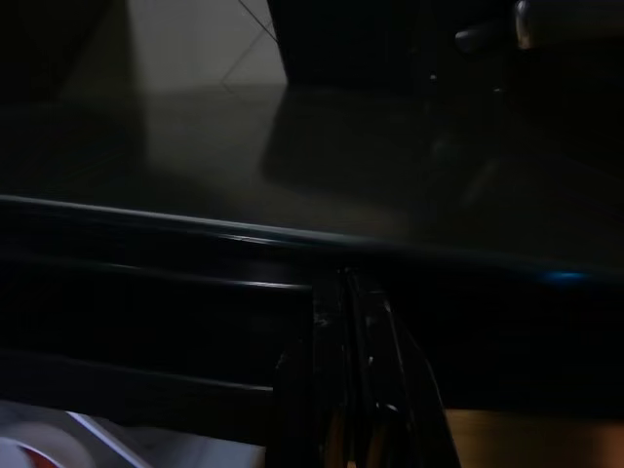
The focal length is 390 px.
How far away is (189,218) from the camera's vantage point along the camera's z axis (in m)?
0.129

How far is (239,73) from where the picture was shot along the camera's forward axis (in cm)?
82.8

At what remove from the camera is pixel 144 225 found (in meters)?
0.125

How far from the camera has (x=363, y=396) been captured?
0.066 metres

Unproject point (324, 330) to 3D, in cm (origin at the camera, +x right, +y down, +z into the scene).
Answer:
(0.2, 1.9, 7.6)

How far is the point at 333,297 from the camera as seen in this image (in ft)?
0.281

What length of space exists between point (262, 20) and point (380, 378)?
0.866m

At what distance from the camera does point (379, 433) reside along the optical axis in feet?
0.204

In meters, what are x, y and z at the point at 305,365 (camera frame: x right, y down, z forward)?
(-0.002, 0.025, 0.074)

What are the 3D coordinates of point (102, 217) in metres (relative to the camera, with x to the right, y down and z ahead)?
(-0.070, -0.006, 0.127)

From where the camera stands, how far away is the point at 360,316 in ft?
0.257

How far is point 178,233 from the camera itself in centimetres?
12.4

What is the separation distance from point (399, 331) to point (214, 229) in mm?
71

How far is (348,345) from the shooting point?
0.244 feet
